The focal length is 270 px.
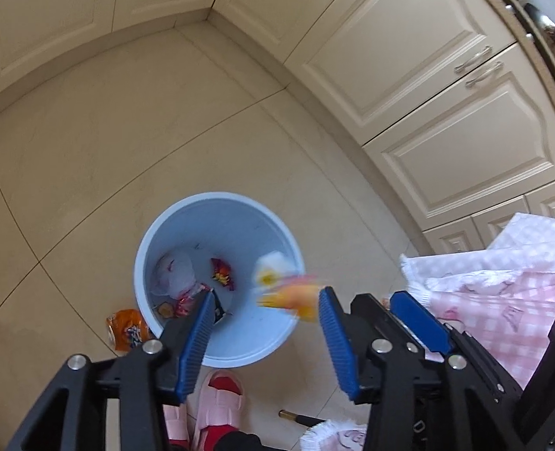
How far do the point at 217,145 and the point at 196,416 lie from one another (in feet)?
2.291

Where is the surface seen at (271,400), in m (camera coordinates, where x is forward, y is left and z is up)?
(0.560, 0.010, -0.437)

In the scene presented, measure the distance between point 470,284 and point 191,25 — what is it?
1208 mm

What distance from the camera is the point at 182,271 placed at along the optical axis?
49.4cm

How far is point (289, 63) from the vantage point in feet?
2.692

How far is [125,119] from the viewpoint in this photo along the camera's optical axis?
1.950ft

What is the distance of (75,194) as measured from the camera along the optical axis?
0.484 m

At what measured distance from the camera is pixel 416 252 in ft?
3.359

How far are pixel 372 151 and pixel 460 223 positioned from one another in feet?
1.387

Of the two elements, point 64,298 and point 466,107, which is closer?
point 64,298

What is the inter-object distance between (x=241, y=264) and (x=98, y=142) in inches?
18.99

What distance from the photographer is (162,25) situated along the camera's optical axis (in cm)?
70.6

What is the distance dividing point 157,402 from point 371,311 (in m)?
0.114

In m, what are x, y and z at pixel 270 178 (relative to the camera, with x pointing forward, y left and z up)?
(0.758, 0.021, 0.136)

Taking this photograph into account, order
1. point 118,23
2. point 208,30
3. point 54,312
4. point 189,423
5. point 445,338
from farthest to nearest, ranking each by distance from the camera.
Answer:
point 208,30 → point 118,23 → point 189,423 → point 54,312 → point 445,338

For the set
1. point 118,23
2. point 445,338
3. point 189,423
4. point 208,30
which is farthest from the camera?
point 208,30

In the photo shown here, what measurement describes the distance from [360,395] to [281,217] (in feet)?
2.224

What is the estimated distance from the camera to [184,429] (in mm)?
411

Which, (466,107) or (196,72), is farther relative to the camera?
(196,72)

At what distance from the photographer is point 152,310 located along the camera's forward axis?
0.297 metres

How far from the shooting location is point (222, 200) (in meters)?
0.381

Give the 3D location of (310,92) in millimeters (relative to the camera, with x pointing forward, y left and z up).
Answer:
(873, -123, 479)
